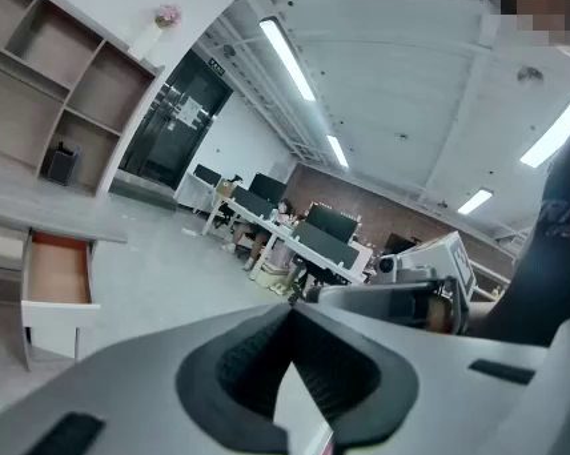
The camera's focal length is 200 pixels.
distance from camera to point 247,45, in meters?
Roughly 1.835 meters.
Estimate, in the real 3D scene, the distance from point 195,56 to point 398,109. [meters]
Straight line: 3.152 meters.
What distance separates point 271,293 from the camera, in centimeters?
The depth is 230.9 centimeters.
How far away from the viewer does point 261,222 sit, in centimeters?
Depth: 236.6 centimeters.
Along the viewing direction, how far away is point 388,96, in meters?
About 1.854 meters from the camera.
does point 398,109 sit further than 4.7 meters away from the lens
no
